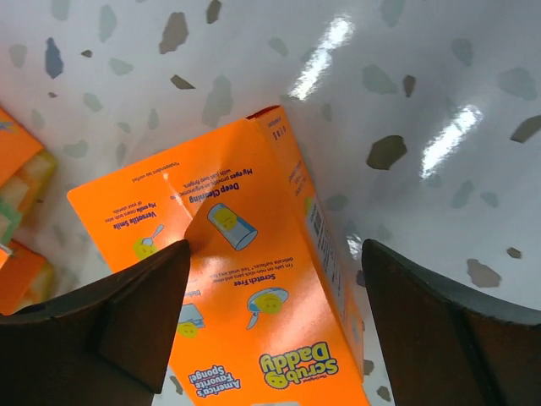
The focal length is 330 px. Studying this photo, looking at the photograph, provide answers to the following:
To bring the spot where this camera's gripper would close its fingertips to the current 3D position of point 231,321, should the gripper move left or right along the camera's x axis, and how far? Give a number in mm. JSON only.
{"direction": "left", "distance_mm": 20}

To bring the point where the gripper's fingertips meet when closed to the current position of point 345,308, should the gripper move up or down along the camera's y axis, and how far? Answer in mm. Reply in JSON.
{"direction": "down", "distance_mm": 31}

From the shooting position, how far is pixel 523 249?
15.8cm

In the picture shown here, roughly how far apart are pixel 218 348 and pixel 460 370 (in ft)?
0.400

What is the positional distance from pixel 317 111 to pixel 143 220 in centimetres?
9.4

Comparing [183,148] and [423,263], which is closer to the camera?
[183,148]

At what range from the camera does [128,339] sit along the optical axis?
8.9 cm

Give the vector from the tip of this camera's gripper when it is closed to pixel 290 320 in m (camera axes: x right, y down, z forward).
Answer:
(0.007, 0.033, 0.001)

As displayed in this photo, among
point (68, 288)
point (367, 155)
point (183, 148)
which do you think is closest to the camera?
point (183, 148)

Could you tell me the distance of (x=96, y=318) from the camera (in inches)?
2.90

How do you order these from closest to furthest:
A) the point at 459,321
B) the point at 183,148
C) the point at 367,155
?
the point at 459,321 → the point at 183,148 → the point at 367,155

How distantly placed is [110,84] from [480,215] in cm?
19.7

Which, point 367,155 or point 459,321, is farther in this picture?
point 367,155

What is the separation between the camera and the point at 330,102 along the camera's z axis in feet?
0.500

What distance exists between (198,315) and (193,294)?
0.037ft

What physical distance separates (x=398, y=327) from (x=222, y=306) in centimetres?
8.2

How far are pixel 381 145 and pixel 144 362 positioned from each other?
0.423 ft

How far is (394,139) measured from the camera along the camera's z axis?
0.152 m

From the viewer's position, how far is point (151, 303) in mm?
105

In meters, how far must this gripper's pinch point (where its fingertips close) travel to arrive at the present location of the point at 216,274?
0.028

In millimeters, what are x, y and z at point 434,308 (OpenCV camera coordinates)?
(38, 24, 80)

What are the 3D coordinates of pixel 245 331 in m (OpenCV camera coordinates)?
(-0.015, 0.058, 0.157)

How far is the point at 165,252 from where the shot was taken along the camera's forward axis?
0.125 metres

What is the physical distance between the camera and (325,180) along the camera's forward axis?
0.167 meters

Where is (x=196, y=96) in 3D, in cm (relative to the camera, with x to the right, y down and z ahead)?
(-4.0, -5.6, 16.5)

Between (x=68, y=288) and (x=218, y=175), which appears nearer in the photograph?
(x=218, y=175)

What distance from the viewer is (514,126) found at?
140 millimetres
